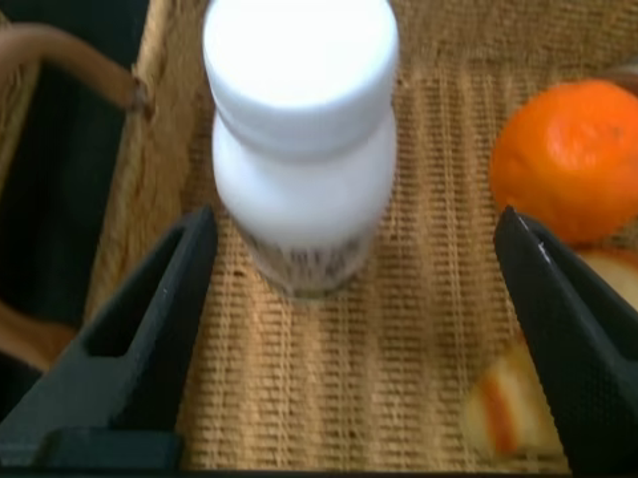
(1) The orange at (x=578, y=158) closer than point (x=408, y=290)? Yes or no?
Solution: yes
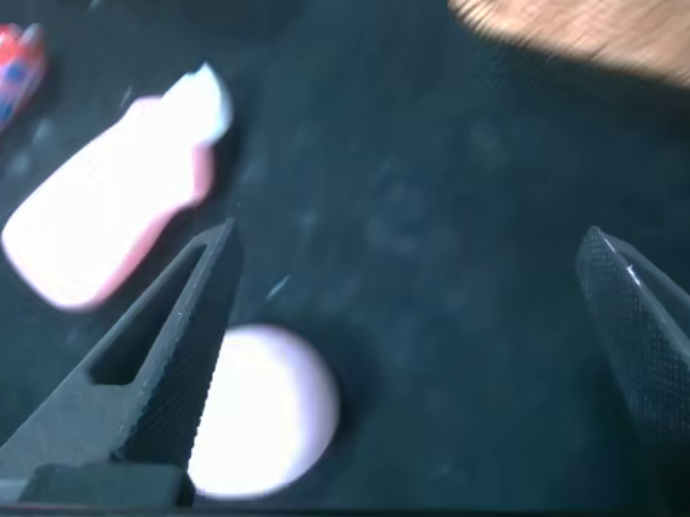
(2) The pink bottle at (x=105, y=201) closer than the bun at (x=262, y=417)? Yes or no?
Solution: no
